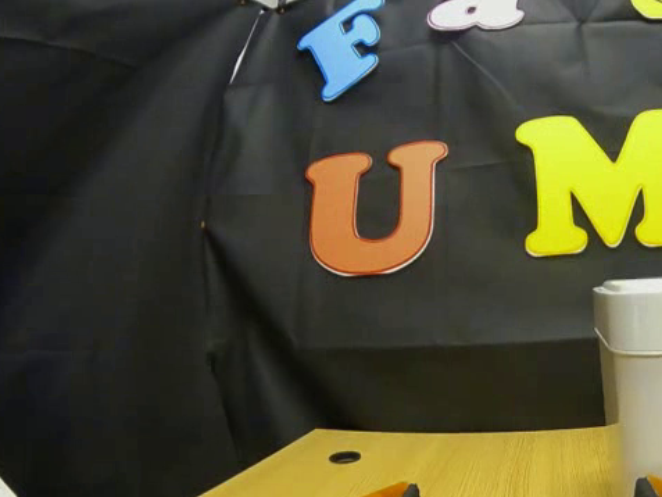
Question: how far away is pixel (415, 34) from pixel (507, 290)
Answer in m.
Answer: 0.695 m.

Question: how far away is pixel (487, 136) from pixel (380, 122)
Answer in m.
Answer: 0.226 m.

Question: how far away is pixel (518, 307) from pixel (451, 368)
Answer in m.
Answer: 0.167 m.

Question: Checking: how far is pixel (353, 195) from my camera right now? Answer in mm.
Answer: 873 mm.

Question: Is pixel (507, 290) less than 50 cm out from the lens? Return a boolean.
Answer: False

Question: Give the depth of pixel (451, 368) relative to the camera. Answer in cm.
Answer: 71.1 cm.

